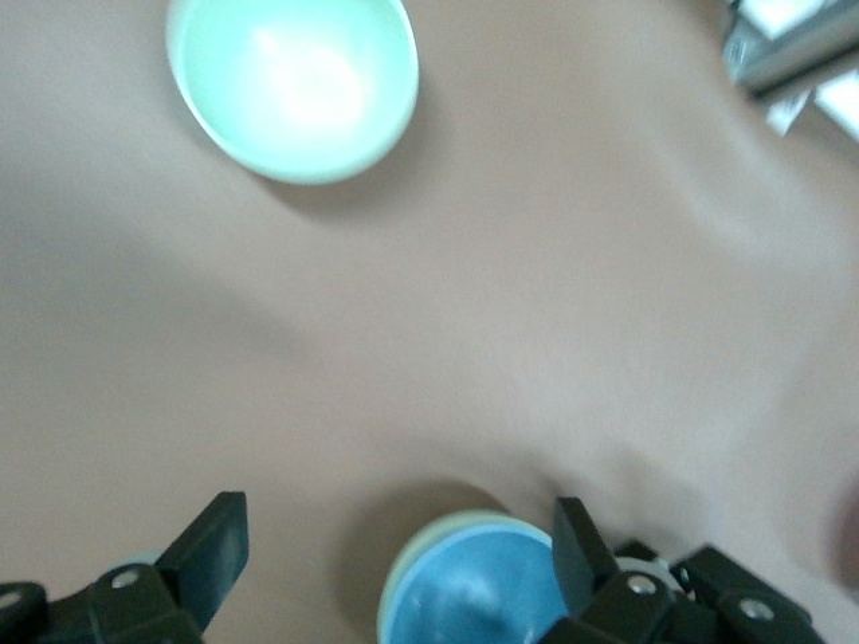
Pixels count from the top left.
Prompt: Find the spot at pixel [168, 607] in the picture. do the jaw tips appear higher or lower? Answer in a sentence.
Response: The jaw tips are higher in the picture.

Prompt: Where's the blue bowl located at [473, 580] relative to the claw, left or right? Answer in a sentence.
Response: To grasp the blue bowl located at [473, 580], the jaws have to slide right.

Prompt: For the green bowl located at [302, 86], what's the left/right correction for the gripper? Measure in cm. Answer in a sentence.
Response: Laterally, the green bowl located at [302, 86] lies away from the gripper tips by 7.6 cm to the left.

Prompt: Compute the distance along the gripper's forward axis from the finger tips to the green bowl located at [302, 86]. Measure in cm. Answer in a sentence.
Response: The approach-axis offset between the TCP and the green bowl located at [302, 86] is 19.5 cm.

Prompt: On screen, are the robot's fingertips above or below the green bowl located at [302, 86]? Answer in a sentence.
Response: In the photo, the robot's fingertips are below the green bowl located at [302, 86].

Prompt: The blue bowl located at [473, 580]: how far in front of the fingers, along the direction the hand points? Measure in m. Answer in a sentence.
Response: Looking down the gripper's axis, the fingertips are behind the blue bowl located at [473, 580] by 0.189 m.

